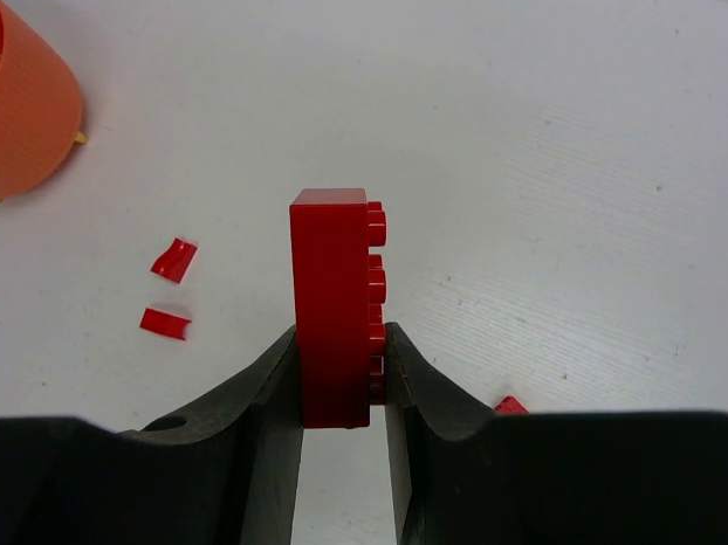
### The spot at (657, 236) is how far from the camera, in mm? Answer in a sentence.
Seen from the camera, the spot at (657, 236) lies at a depth of 322 mm.

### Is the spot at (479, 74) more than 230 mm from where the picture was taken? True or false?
True

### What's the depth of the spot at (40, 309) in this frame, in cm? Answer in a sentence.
From the lens, the spot at (40, 309) is about 36.4 cm away.

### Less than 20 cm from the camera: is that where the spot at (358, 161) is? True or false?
False

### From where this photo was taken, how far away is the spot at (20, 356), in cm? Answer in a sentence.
The distance between the lens and the spot at (20, 356) is 35.7 cm.

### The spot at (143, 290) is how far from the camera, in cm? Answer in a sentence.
In this image, the depth of the spot at (143, 290) is roughly 35.7 cm.

